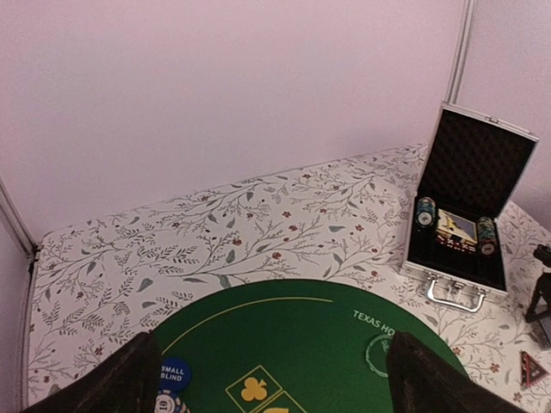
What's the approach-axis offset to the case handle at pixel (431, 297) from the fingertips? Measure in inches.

9.3

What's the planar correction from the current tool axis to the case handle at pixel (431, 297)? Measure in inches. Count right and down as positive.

(+9.8, +8.7)

